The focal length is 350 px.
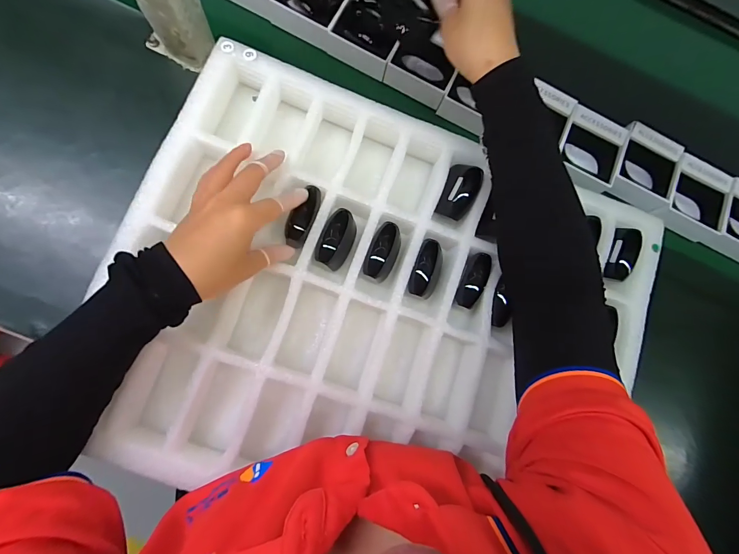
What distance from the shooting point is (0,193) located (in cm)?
36.4

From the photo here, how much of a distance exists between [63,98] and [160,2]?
16.5 centimetres

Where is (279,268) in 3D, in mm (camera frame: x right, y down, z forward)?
(-86, -8, 328)

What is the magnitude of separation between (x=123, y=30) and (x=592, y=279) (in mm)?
572

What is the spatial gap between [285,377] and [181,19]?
1.207 feet

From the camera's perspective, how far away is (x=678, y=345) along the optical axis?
0.499 meters

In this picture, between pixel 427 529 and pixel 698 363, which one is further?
pixel 698 363

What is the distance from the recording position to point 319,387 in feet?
1.052

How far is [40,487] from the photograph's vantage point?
23.2cm

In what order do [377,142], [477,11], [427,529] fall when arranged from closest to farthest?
[427,529]
[477,11]
[377,142]

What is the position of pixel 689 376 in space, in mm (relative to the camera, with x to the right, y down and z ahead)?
(441, 137, 479)

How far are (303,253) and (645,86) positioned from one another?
1.884 feet

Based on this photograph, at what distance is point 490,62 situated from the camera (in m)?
0.288

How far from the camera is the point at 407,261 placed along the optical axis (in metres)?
0.348

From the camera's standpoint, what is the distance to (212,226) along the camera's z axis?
265 mm

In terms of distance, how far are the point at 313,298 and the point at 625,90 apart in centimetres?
56.9

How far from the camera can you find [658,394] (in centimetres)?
51.4

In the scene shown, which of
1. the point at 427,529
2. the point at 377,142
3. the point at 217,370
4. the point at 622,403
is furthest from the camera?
the point at 377,142

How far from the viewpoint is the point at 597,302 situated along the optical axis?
0.314m

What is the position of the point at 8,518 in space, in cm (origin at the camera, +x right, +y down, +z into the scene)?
(-22.0, 14.7, 21.1)

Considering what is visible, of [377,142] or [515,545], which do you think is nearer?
[515,545]

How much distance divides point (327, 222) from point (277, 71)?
6.45 inches
